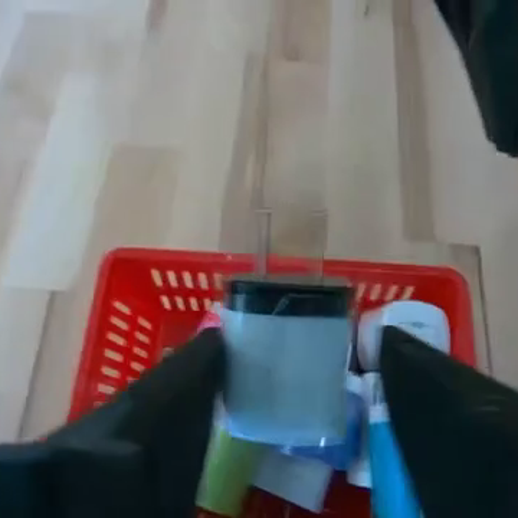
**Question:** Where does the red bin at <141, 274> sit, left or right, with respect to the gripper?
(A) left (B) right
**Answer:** A

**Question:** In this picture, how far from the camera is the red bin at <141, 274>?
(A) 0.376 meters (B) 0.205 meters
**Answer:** B

